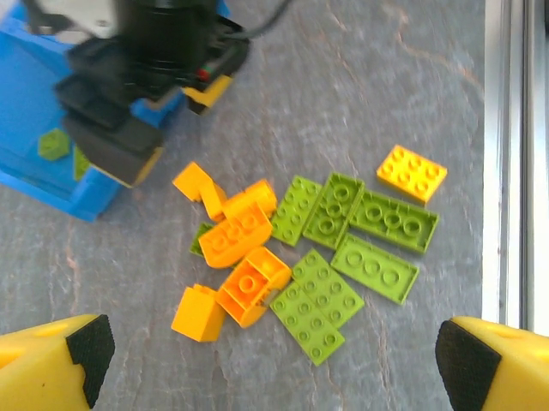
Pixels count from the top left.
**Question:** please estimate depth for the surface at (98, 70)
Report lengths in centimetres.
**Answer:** 18.9 centimetres.

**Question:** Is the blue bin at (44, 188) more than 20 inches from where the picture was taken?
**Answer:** No.

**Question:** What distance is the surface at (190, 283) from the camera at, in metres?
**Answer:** 0.339 metres.

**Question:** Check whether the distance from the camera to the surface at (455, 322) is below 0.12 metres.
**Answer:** Yes.

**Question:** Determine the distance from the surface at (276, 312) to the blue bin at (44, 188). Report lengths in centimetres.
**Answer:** 27.6 centimetres.

